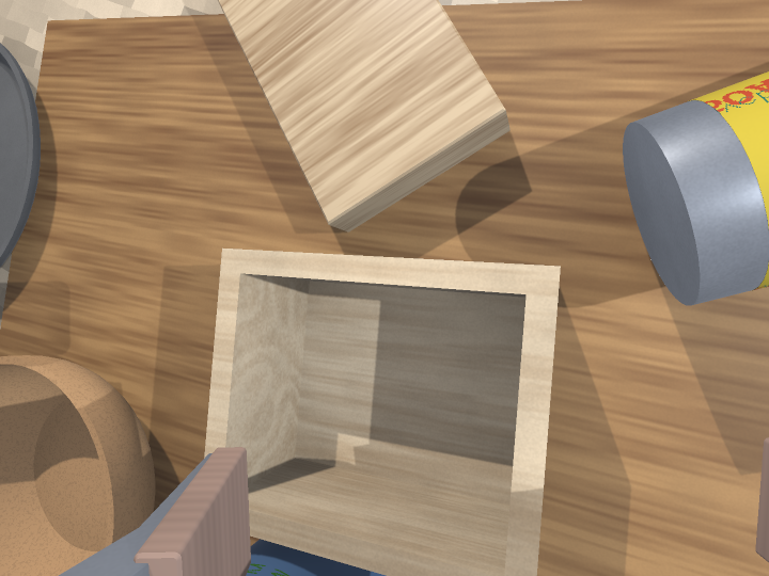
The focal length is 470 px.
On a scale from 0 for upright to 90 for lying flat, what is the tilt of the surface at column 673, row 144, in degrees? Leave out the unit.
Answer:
62
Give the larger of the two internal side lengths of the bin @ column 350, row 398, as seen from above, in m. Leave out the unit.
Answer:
0.090
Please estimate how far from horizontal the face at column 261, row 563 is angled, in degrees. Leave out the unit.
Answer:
90
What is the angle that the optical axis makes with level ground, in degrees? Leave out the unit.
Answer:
71
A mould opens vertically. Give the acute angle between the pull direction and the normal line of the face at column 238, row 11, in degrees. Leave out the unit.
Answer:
0
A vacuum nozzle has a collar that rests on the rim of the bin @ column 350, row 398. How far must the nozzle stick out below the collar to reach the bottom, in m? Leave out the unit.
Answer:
0.047
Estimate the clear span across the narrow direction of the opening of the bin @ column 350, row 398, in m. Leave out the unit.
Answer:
0.075
